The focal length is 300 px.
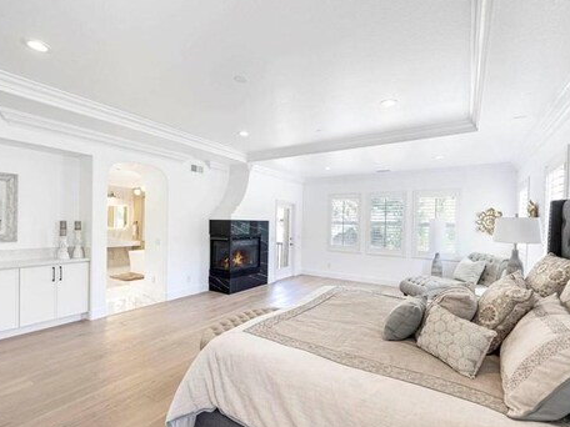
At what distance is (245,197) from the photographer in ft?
20.2

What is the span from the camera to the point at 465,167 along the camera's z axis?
20.1 feet

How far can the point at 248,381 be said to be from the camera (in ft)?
4.84

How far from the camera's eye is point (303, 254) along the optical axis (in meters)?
8.06

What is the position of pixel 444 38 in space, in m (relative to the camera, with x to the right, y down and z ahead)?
(1.10, -1.21, 2.14)

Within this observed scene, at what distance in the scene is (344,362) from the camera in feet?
4.72

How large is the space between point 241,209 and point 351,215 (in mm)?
2860

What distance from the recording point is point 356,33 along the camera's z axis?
211cm

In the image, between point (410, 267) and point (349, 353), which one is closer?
point (349, 353)

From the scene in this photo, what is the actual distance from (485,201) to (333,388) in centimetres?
605

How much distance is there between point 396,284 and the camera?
6731mm

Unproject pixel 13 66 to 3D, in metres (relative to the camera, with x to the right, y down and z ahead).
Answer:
(-2.35, -1.26, 2.60)

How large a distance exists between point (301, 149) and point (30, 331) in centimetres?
447

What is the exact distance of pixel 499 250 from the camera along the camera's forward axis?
575 centimetres

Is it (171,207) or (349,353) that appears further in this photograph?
(171,207)

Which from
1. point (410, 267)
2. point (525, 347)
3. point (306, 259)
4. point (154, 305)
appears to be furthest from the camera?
point (306, 259)

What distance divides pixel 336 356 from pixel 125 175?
8.10m

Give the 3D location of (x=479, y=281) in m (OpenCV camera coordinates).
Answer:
(3.03, 1.08, 4.64)

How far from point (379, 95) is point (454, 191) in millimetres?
4135

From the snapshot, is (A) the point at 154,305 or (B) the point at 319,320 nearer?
(B) the point at 319,320

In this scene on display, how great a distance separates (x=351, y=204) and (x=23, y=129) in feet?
20.3

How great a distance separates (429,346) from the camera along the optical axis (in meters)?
1.59

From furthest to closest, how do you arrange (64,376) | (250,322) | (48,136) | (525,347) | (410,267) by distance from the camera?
(410,267) → (48,136) → (64,376) → (250,322) → (525,347)
